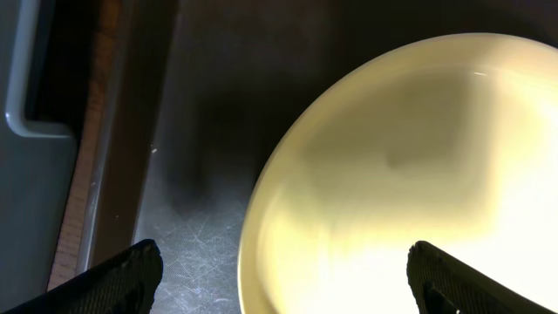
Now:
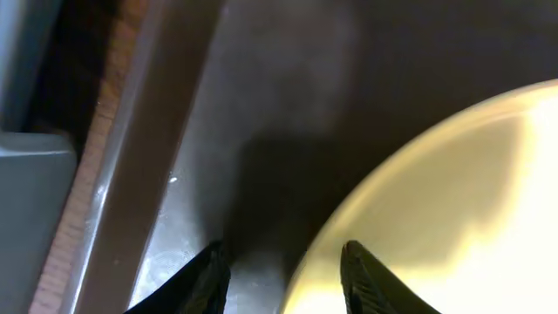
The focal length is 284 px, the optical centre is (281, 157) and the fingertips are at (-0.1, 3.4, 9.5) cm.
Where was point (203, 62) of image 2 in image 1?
[167, 59]
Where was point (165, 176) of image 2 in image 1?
[148, 149]
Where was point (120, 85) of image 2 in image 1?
[105, 83]
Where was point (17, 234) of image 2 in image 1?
[37, 203]
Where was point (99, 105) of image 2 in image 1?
[90, 101]
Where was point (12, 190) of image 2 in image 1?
[30, 166]
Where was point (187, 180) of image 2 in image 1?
[164, 150]
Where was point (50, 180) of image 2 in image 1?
[57, 160]
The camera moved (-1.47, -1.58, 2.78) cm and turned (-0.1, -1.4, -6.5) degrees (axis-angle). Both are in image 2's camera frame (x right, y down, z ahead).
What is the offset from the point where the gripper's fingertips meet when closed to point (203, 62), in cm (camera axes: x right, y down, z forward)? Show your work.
Same point in image 1: (167, 59)
Lens distortion: small, but the shift is too small to rely on once the turn is undone
Estimated depth ≈ 8.9 cm
Right of the camera = (x - centre x) · depth / focal length = (203 - 281) · 8.9 / 284 = -2.4 cm
Down from the camera = (y - centre y) · depth / focal length = (62 - 157) · 8.9 / 284 = -3.0 cm
From the fingertips = (right, down, depth) - fingertips = (-2.4, -3.0, 8.9) - (-0.1, 3.4, 9.5) = (-2.3, -6.4, -0.6) cm
If I closed now, would that point be between the fingertips? no
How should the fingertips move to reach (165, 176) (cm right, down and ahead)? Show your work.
Same point in image 1: (148, 149)
Lens distortion: small
Corrected for the turn = (148, 149) rotated by (0.1, 1.4, 6.5) degrees = (158, 134)
Parallax in y = 134 - 176 = -42 px
Pixels from centre = 134 - 157 = -23 px
Depth = (focal length · move down - pixels from centre · move ahead) / parallax = (284 · (-1.58) - (-23) · 2.78) / (-42) = (-448.72 - (-63.94)) / (-42) = -384.78 / (-42) = 9.2 cm
Right of the camera = (x - centre x) · depth / focal length = (165 - 281) · 9.2 / 284 = -3.8 cm
Down from the camera = (y - centre y) · depth / focal length = (176 - 157) · 9.2 / 284 = 0.6 cm
From the fingertips = (right, down, depth) - fingertips = (-3.8, 0.6, 9.2) - (-0.1, 3.4, 9.5) = (-3.7, -2.8, -0.3) cm
If I closed now, would that point be between the fingertips? no
